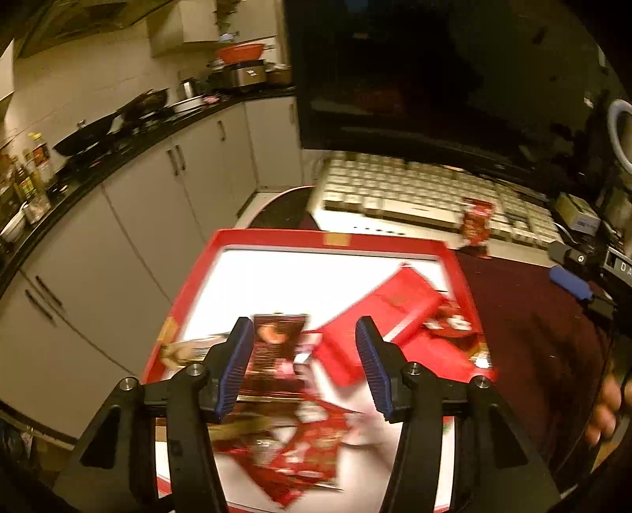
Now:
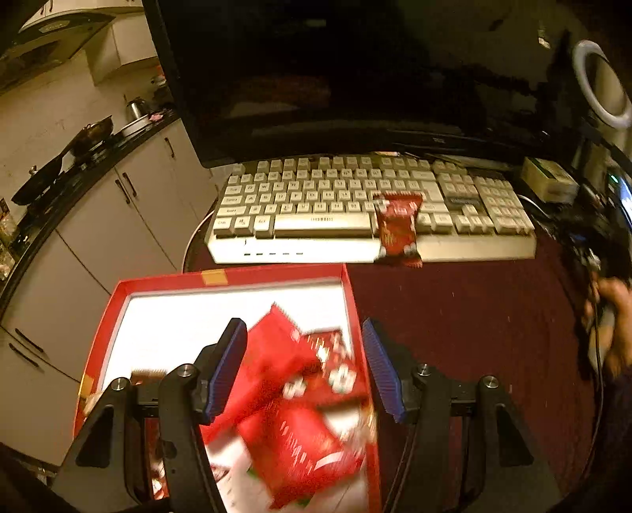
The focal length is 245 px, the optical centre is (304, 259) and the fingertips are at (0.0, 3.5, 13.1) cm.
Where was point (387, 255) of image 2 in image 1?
[469, 245]
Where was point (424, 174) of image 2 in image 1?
[489, 191]
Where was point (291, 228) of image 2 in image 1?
[398, 212]
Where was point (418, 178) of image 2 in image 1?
[486, 194]
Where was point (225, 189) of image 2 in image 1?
[328, 169]
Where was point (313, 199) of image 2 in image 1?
[411, 193]
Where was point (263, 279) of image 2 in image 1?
[379, 248]
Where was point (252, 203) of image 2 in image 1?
[359, 185]
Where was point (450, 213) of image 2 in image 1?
[508, 224]
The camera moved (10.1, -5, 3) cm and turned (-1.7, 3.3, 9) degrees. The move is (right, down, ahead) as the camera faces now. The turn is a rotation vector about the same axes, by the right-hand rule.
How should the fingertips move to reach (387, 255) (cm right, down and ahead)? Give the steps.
In image 1: (469, 245)
Lens distortion: too large to triangulate
Estimated depth ≈ 23.0 cm
Right of the camera ≈ 8.1 cm
Down from the camera ≈ -0.4 cm
Offset = (right, down, depth) − fingertips = (8.1, -0.4, 23.0) − (0.0, 3.5, 13.1) = (8.1, -3.9, 9.9) cm
Between the fingers? no
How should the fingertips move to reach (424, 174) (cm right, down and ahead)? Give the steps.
In image 1: (489, 191)
Lens distortion: too large to triangulate
Estimated depth ≈ 27.9 cm
Right of the camera ≈ 15.7 cm
Down from the camera ≈ -11.1 cm
Offset = (right, down, depth) − fingertips = (15.7, -11.1, 27.9) − (0.0, 3.5, 13.1) = (15.7, -14.6, 14.8) cm
Between the fingers? no
